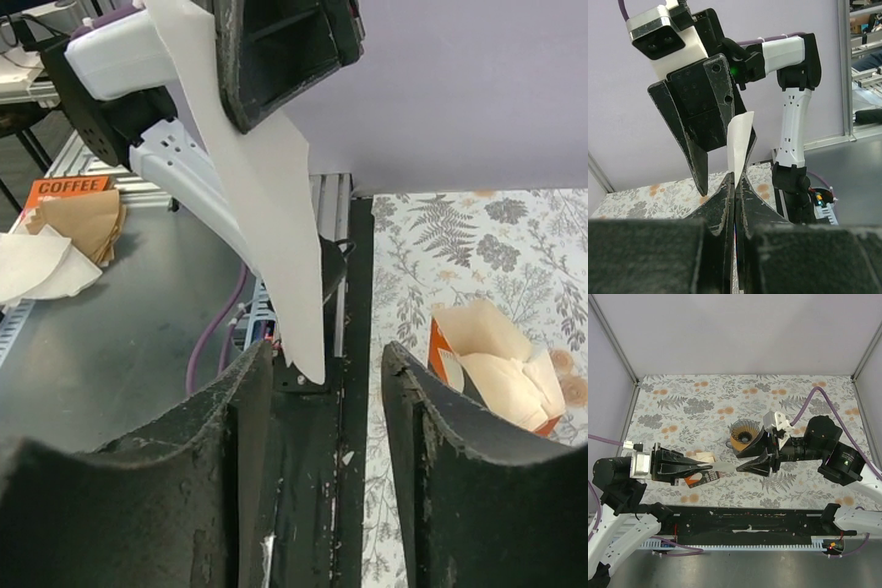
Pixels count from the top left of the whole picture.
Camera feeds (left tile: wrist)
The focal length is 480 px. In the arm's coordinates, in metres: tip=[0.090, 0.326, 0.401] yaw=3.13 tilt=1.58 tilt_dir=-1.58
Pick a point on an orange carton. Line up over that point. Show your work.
Orange carton: at (494, 368)
Going straight down, the gripper lands at: (367, 579)
Offset right in the picture ≈ 0.136 m
Offset up in the picture ≈ 0.163 m
Picture right, in the arm's axes = (cos(yaw), sin(yaw)) = (cos(3.13), sin(3.13)) = (-1.000, 0.012)
Picture up, in the arm's axes = (-sin(yaw), cos(yaw)) = (-0.012, -1.000)
Move = offset right × picture right + offset up × picture up = 0.136 × (-1.000, 0.012) + 0.163 × (-0.012, -1.000) = (-0.138, -0.161) m
Target = tip + move = (0.090, 0.326) + (-0.138, -0.161) = (-0.048, 0.165) m
Length of the move = √((-0.138)² + (-0.161)²) = 0.212 m
Lined up before moving (within 0.02 m)? 0.212 ≥ 0.02, so no
